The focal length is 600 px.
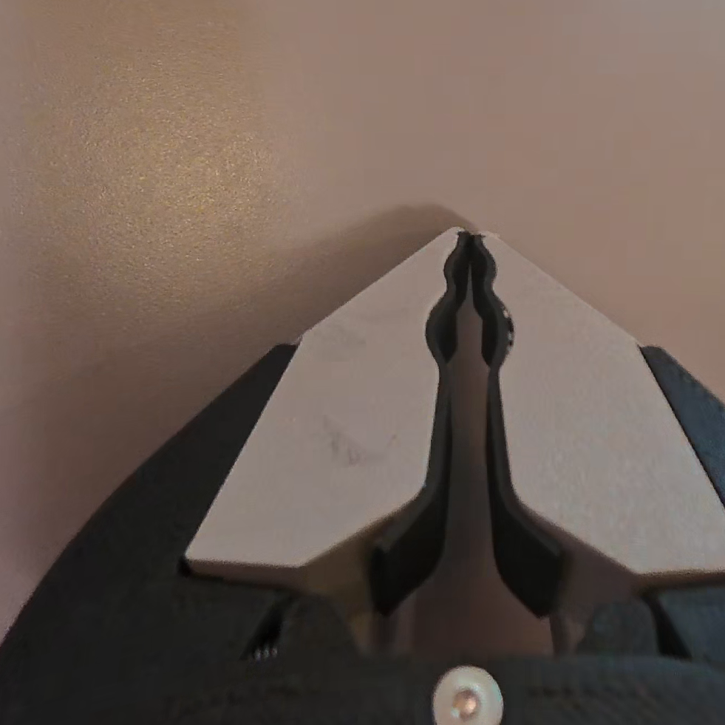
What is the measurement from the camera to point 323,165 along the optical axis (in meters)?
0.15

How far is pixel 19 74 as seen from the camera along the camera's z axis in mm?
138

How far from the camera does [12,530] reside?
12.8 centimetres

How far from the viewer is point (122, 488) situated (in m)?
0.08

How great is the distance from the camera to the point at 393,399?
0.09m

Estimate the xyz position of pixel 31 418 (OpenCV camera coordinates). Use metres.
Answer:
(-0.060, 0.009, 0.131)

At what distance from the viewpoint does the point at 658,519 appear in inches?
2.62

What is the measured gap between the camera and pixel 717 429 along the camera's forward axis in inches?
2.95

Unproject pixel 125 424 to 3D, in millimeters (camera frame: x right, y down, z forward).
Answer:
(-45, 11, 133)

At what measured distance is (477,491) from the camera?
0.14 meters

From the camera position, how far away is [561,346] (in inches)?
3.58
